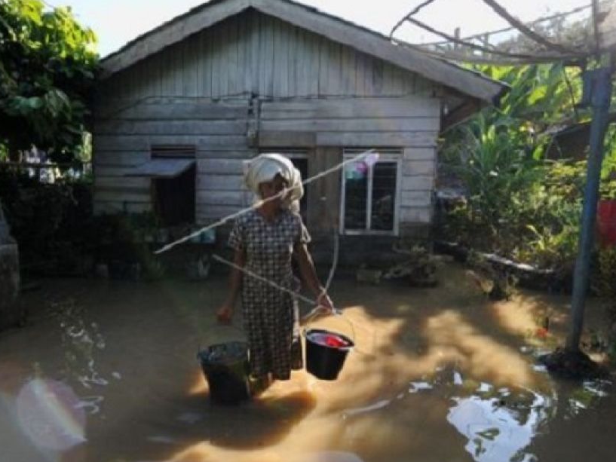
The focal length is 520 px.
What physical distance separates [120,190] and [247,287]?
6.89 m

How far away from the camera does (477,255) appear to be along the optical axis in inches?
377

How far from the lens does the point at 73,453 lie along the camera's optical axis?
127 inches

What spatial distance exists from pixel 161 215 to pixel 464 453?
8.05 m

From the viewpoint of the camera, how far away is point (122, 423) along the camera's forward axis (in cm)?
370

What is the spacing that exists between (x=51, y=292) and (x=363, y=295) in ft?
16.0

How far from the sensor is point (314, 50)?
9.18m

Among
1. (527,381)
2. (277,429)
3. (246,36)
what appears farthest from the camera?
(246,36)

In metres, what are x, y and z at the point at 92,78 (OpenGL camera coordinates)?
(-3.79, 2.69, -8.92)

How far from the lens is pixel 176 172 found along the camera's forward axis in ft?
28.9

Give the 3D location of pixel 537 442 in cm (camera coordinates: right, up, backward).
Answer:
(153, -142, -356)

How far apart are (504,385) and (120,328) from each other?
4.24 metres

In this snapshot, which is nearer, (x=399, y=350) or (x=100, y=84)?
(x=399, y=350)

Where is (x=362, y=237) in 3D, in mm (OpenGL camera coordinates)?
(948, -128, -9354)

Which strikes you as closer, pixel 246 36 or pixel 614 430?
pixel 614 430

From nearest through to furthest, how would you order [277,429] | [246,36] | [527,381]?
1. [277,429]
2. [527,381]
3. [246,36]

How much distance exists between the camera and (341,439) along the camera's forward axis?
11.6 ft

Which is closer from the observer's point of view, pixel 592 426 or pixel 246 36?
pixel 592 426

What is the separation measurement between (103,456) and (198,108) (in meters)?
7.33

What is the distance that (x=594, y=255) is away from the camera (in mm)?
7903

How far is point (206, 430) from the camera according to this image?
3582mm

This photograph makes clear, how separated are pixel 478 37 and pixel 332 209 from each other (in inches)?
177

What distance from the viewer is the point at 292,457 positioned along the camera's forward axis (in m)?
3.26
